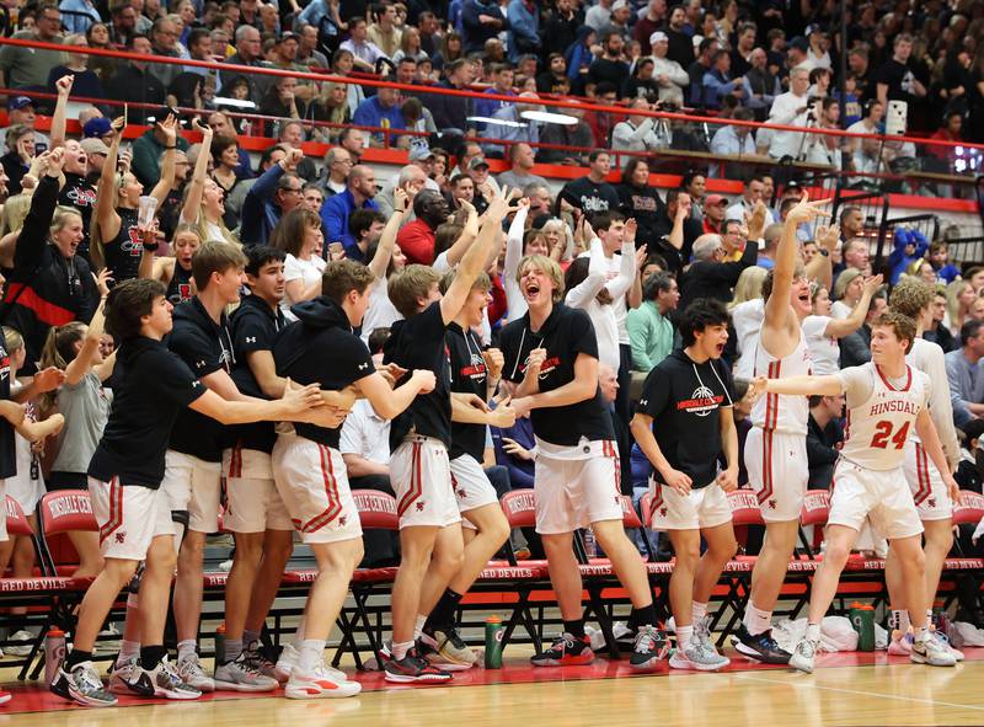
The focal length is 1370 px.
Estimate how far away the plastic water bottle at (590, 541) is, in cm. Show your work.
Edge pixels: (584, 528), (594, 558)
True span: about 21.7 cm
Span in the image = sqrt((594 - 584)^2 + (558 - 528)^2) = 32 px
Distance from the camera = focal length * true span / span in the image = 1370 * 21.7 / 32 = 929.0 cm
